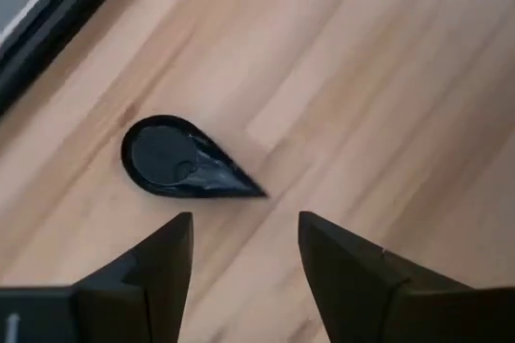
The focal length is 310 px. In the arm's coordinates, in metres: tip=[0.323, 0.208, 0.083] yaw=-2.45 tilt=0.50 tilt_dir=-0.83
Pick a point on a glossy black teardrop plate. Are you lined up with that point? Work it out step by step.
Glossy black teardrop plate: pixel (177, 165)
Going straight down, the gripper lands at: (240, 224)
Offset right in the image ≈ -0.038 m
Offset up in the image ≈ 0.035 m
Image right, in the arm's axes = (cos(yaw), sin(yaw)) = (cos(-2.45), sin(-2.45)) = (-0.770, -0.638)
Image up, in the arm's axes = (-sin(yaw), cos(yaw)) = (0.638, -0.770)
Move = offset right * image right + offset up * image up = -0.038 * (-0.770, -0.638) + 0.035 * (0.638, -0.770) = (0.052, -0.003) m
Goal = tip + move = (0.323, 0.208) + (0.052, -0.003) = (0.375, 0.205) m
Distance to move = sqrt(0.052^2 + (-0.003)^2) = 0.052 m
Lined up (within 0.02 m)? 0.052 >= 0.02, so no
